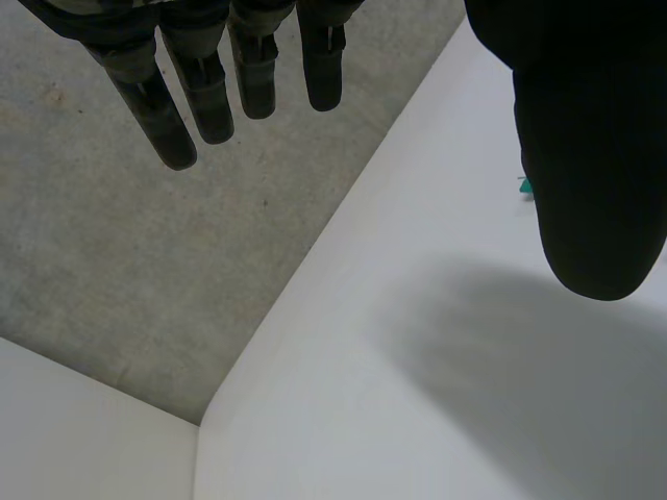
what depth is the point at <340, 260> at
Round it.
Answer: 20 in
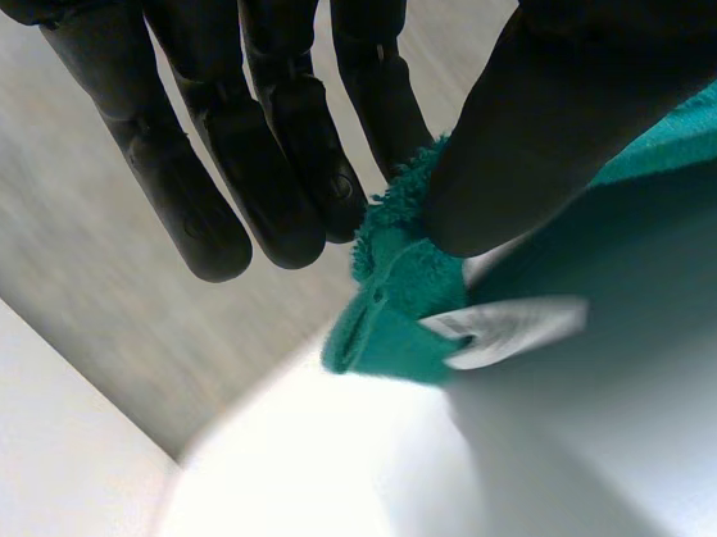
what depth is the point at <89, 500> at
Round it.
Answer: 18 in
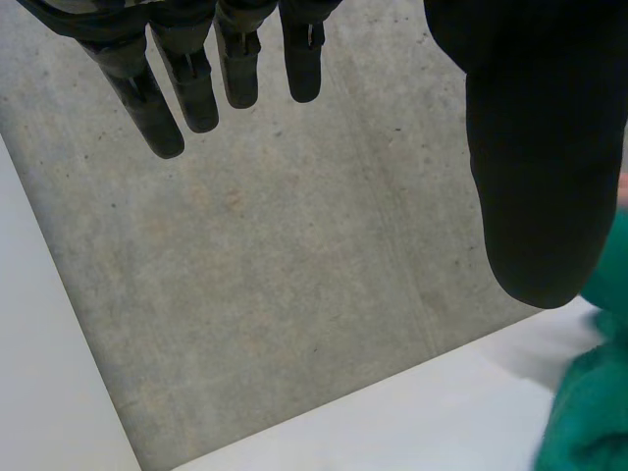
what depth is the point at <78, 440> at
Round it.
Answer: 22 in
